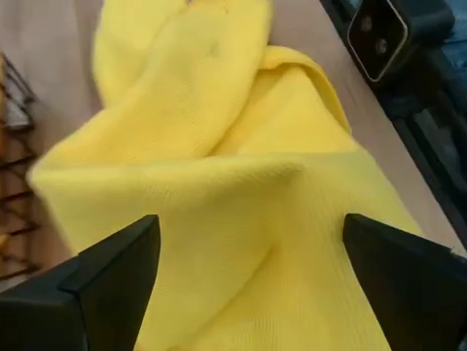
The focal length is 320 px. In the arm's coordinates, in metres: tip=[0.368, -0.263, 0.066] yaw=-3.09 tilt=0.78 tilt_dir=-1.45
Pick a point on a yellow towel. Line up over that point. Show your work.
Yellow towel: pixel (216, 147)
Where the gripper would land: (251, 244)
Offset right in the picture ≈ -0.017 m
Offset up in the picture ≈ 0.064 m
Picture right, in the arm's axes = (cos(yaw), sin(yaw)) = (cos(-3.09), sin(-3.09)) = (-0.999, -0.052)
Picture up, in the arm's axes = (-sin(yaw), cos(yaw)) = (0.052, -0.999)
Move = offset right * picture right + offset up * picture up = -0.017 * (-0.999, -0.052) + 0.064 * (0.052, -0.999) = (0.020, -0.063) m
New position = tip + move = (0.368, -0.263) + (0.020, -0.063) = (0.388, -0.326) m
Distance to move = sqrt(0.020^2 + (-0.063)^2) = 0.066 m
Lined up before the move (within 0.02 m)? 0.066 >= 0.02, so no
